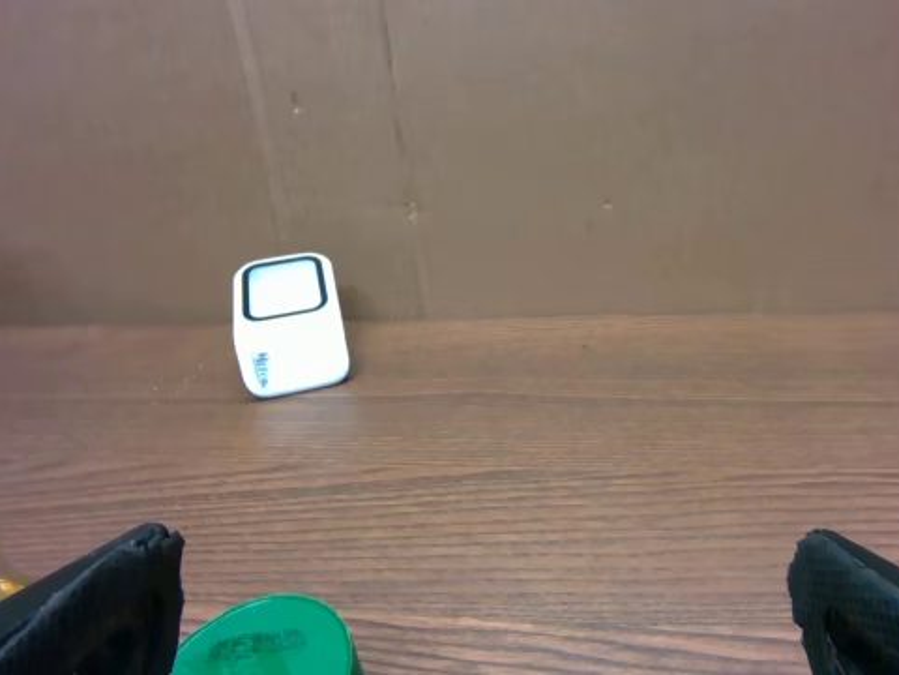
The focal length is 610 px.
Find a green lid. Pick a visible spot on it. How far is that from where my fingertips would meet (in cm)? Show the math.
Where the fingertips would meet: at (501, 558), depth ≈ 9.5 cm
Green lid: at (280, 636), depth ≈ 20.7 cm
Ahead = object depth − fingertip depth = 20.7 − 9.5 = 11.2 cm
Right of the fingertips ≈ -7.6 cm
Down from the fingertips ≈ 6.8 cm
Straight-line distance = √(ahead² + right² + down²) = √(11.2² + (-7.6)² + 6.8²) = 15.1 cm
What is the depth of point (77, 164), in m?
0.64
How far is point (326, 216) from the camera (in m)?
0.62
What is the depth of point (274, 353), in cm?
50.9
